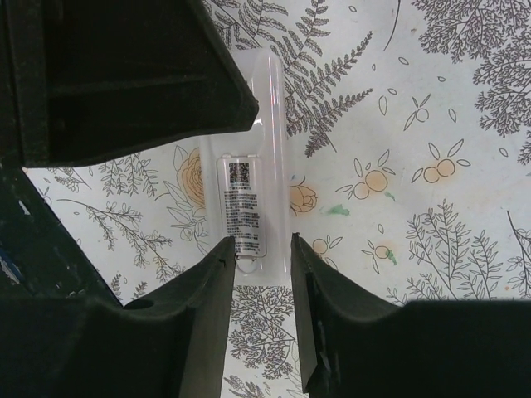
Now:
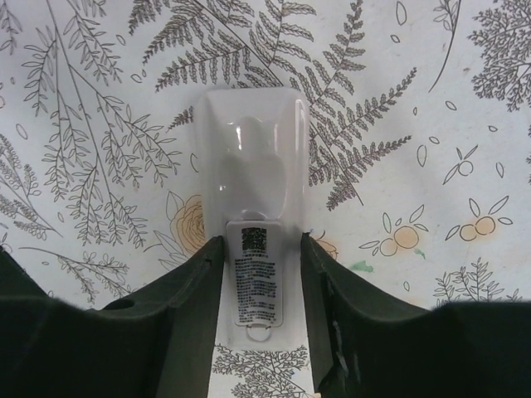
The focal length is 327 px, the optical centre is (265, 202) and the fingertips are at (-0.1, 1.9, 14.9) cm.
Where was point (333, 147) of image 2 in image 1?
[307, 101]
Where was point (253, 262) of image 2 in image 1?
[239, 194]
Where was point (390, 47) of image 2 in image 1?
[349, 16]
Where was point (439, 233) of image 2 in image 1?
[405, 176]
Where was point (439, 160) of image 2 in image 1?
[398, 109]
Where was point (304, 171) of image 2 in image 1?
[283, 119]
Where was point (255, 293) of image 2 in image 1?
[242, 225]
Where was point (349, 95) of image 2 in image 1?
[319, 57]
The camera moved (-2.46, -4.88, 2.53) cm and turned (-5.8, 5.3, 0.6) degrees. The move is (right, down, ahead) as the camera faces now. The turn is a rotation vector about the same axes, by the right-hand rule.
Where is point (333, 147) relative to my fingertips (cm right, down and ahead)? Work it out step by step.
In image 1: (307, 101)
Lens distortion: small
Without the rotation = (307, 101) rotated by (5.8, -5.3, -0.6) degrees = (276, 64)
Shift in y = 64 − 147 = -83 px
Pixels from centre = 64 − 202 = -138 px
Depth = (focal length × move down − pixels from centre × move ahead) ÷ shift = (327 × (-4.88) − (-138) × 2.53) ÷ (-83) = (-1595.76 − (-349.14)) ÷ (-83) = -1246.62 ÷ (-83) = 15.0 cm
Right of the camera = (x − centre x) × depth ÷ focal length = (333 − 265) × 15.0 ÷ 327 = 3.1 cm
Down from the camera = (y − centre y) × depth ÷ focal length = (147 − 202) × 15.0 ÷ 327 = -2.5 cm
From the fingertips = (right, down, depth) − fingertips = (3.1, -2.5, 15.0) − (-0.1, 1.9, 14.9) = (3.2, -4.4, 0.1) cm
If I closed now, would that point be between the fingertips? no
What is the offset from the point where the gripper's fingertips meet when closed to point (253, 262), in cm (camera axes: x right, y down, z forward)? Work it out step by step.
In image 1: (239, 194)
Lens distortion: small
Without the rotation = (239, 194) rotated by (5.8, -5.3, -0.6) degrees = (208, 161)
Shift in y = 161 − 262 = -101 px
Pixels from centre = 161 − 202 = -41 px
Depth = (focal length × move down − pixels from centre × move ahead) ÷ shift = (327 × (-4.88) − (-41) × 2.53) ÷ (-101) = (-1595.76 − (-103.73)) ÷ (-101) = -1492.03 ÷ (-101) = 14.8 cm
Right of the camera = (x − centre x) × depth ÷ focal length = (253 − 265) × 14.8 ÷ 327 = -0.5 cm
Down from the camera = (y − centre y) × depth ÷ focal length = (262 − 202) × 14.8 ÷ 327 = 2.7 cm
From the fingertips = (right, down, depth) − fingertips = (-0.5, 2.7, 14.8) − (-0.1, 1.9, 14.9) = (-0.4, 0.8, -0.1) cm
If I closed now, would that point be between the fingertips? yes
